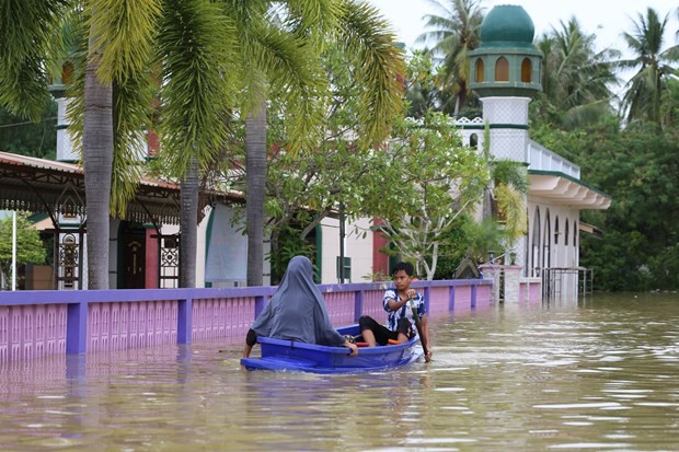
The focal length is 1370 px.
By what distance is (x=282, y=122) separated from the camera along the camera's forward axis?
32.1 metres

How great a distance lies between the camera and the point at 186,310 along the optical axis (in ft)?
71.3

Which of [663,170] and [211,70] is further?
[663,170]

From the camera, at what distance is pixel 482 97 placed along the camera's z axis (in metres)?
50.4

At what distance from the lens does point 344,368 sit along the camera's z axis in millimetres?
15602

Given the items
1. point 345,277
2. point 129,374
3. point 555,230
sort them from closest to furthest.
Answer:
point 129,374 < point 345,277 < point 555,230

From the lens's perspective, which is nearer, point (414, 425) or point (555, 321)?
point (414, 425)

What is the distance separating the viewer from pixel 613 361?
19062 mm

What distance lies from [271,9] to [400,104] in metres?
2.93

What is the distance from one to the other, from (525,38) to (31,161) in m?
27.5

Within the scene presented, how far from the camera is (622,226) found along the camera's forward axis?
2778 inches

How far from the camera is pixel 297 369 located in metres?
15.0

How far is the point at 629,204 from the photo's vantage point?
218 ft

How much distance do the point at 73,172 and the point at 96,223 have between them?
6644mm

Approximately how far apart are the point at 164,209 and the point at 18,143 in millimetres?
33623

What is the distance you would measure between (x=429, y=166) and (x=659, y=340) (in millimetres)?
10215

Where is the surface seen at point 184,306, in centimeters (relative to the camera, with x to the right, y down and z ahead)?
(-246, 129, 2175)

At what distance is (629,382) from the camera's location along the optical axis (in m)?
15.6

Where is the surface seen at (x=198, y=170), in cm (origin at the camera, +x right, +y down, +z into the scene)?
(-290, -115, 2825)

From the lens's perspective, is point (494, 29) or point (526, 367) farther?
point (494, 29)

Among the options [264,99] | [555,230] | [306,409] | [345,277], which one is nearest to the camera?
[306,409]

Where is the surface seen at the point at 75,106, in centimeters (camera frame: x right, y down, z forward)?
(-431, -195, 2231)

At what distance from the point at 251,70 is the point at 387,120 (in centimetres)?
259
